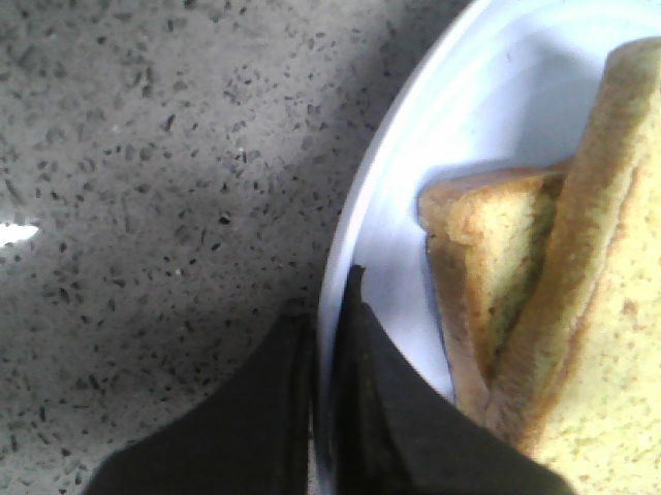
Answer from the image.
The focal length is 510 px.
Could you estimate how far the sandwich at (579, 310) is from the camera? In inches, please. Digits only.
4.7
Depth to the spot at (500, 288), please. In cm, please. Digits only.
12.9
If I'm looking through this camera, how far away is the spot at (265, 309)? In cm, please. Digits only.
13.4
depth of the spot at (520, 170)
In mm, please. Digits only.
145
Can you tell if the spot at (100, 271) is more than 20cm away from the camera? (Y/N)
N
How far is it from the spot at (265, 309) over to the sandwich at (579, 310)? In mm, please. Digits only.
77
